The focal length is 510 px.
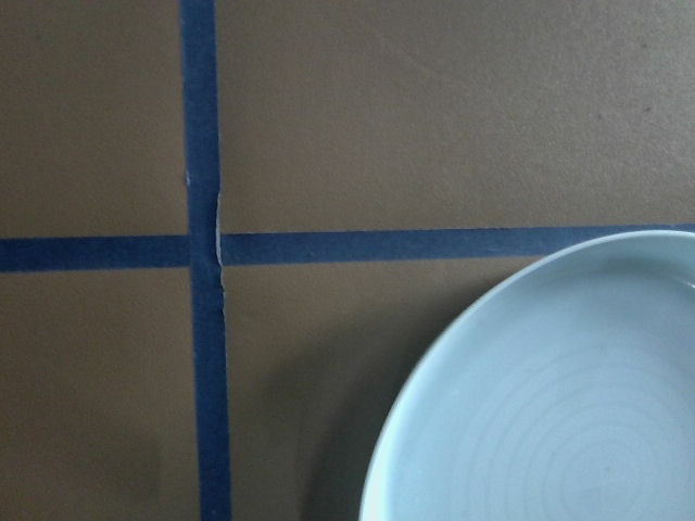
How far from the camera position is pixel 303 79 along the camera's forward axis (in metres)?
0.170

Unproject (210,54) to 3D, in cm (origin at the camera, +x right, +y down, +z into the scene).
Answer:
(-4.4, -6.9, 16.4)

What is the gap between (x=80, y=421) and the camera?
166 mm

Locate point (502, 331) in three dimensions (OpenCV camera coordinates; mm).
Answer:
(55, 22, 180)

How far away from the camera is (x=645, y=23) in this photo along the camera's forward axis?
18.8cm

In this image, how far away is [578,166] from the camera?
188mm

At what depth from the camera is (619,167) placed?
0.191 meters

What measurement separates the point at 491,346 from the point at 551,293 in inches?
1.12

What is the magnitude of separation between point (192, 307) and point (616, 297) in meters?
0.150

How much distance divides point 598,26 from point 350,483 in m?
0.188

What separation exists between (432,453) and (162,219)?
122 mm

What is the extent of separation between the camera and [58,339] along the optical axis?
163mm

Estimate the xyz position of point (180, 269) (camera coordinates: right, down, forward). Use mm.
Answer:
(-54, 0, 167)

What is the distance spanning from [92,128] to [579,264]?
167mm

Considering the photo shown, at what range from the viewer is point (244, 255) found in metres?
0.171

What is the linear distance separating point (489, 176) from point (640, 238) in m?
0.055

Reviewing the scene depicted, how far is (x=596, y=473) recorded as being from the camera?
193 mm

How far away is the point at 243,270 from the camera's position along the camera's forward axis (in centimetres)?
17.1
